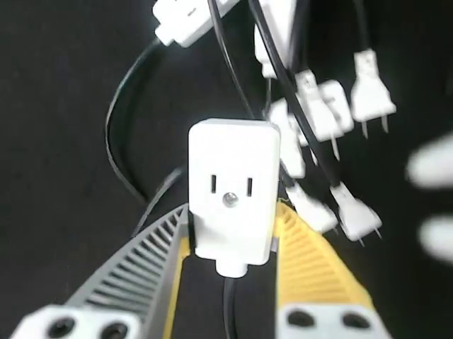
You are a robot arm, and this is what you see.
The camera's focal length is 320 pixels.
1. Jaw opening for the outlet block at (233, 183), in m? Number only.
0.033
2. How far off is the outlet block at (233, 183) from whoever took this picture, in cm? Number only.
11.7
